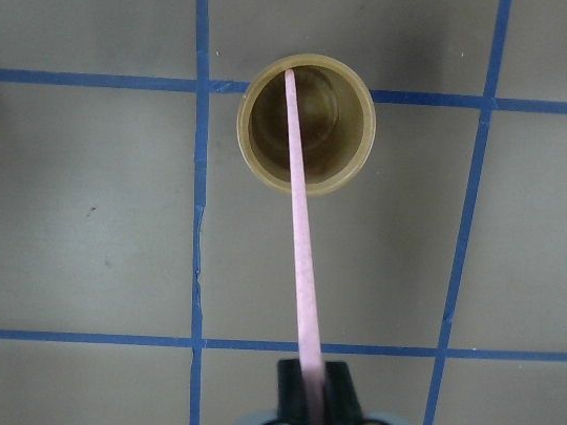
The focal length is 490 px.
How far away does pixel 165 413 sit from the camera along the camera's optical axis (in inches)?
19.29

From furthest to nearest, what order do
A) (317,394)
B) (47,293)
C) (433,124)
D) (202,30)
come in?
(47,293) > (433,124) > (202,30) > (317,394)

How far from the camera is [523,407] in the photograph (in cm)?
50.0

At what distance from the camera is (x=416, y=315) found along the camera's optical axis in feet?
1.529

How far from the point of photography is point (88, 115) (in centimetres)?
40.4

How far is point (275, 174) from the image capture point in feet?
1.007

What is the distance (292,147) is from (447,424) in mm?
400

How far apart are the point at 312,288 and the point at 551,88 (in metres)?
0.340

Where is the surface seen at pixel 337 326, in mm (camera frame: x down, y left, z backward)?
(110, -52, -467)

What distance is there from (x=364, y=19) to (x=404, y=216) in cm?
17.0

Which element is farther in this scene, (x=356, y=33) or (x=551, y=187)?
(x=551, y=187)

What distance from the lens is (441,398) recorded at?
49.4 centimetres

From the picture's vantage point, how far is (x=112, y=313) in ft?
1.496

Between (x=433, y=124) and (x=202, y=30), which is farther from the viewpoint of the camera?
(x=433, y=124)

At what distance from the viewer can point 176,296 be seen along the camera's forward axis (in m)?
0.453

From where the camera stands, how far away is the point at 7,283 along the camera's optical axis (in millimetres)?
445

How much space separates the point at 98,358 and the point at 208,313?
119mm

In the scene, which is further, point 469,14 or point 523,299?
point 523,299

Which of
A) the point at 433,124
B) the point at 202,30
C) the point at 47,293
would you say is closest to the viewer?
the point at 202,30

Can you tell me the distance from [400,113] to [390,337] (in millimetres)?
212

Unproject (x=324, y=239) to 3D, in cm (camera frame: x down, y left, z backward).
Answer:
(2.5, -3.7, -44.1)

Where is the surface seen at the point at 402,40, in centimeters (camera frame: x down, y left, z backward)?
(-13.8, -9.6, -39.4)

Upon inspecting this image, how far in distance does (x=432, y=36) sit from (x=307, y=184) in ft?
0.606
